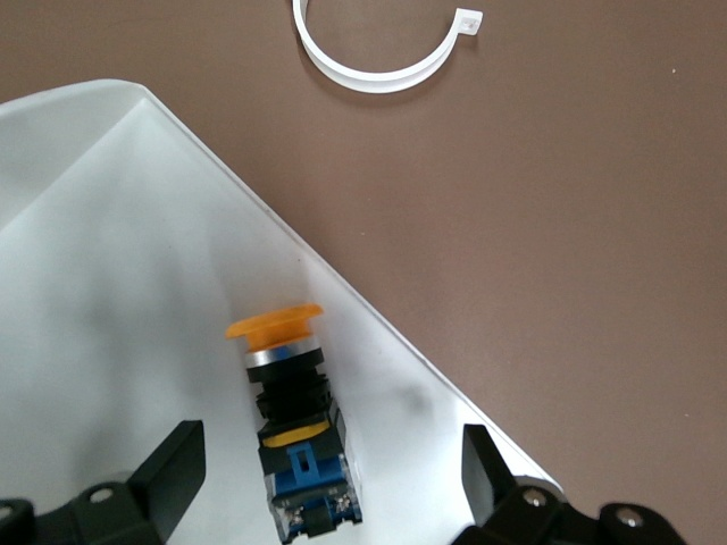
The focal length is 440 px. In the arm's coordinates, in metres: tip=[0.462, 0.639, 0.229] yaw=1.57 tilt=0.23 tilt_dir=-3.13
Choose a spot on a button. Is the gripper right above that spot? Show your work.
Button: pixel (293, 420)
Spot straight below the gripper: (337, 434)
Error right in the image ≈ -0.015 m
Error up in the image ≈ 0.007 m
Image right, in the arm's axes = (cos(yaw), sin(yaw)) = (cos(1.57), sin(1.57)) = (0.001, 1.000)
Image up, in the arm's axes = (-sin(yaw), cos(yaw)) = (-1.000, 0.001)
Move = error right × image right + error up × image up = -0.015 × (0.001, 1.000) + 0.007 × (-1.000, 0.001) = (-0.007, -0.015) m
Goal = tip + move = (0.462, 0.639) + (-0.007, -0.015) = (0.455, 0.624) m
Distance to move = √((-0.007)² + (-0.015)²) = 0.017 m
Lined up (within 0.02 m)? 0.017 < 0.02, so yes
